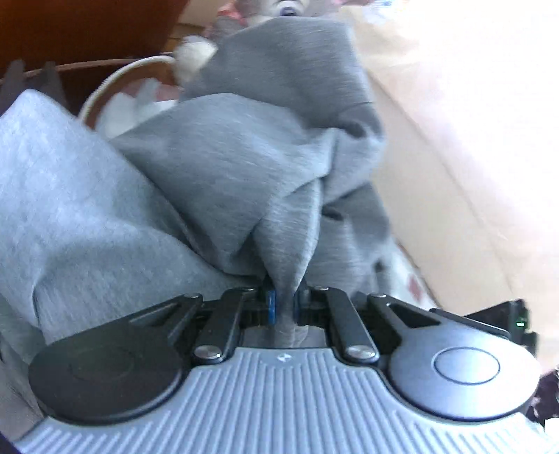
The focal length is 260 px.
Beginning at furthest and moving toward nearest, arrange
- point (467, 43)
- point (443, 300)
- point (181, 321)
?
point (443, 300) → point (467, 43) → point (181, 321)

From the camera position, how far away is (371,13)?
1.520 feet

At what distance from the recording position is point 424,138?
0.529 meters

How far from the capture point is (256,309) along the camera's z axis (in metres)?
0.101

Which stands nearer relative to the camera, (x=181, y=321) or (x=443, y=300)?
(x=181, y=321)

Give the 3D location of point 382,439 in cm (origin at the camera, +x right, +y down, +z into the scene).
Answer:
(1.9, 4.1, 3.5)

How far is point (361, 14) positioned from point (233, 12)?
328 mm

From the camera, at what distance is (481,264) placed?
0.555 m

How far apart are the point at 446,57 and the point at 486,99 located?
0.141 meters

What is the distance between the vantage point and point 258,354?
64 millimetres

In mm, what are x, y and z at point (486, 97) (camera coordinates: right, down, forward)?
(494, -323, 428)

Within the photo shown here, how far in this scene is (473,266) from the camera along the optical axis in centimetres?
56.8

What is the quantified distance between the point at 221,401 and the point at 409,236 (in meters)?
0.685

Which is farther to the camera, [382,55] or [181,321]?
[382,55]

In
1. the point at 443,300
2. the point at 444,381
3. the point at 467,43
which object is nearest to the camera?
the point at 444,381

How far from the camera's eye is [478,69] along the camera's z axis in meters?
0.417

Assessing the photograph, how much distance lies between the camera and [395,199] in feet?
2.040

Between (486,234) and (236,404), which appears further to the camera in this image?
(486,234)

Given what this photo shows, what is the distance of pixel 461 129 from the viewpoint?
47.9 cm

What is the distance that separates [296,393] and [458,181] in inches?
25.63

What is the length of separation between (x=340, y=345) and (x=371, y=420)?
28 mm

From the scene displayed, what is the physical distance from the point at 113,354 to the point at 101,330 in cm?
1.6

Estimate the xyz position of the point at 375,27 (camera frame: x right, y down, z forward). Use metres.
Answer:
(0.226, -0.504, 0.472)
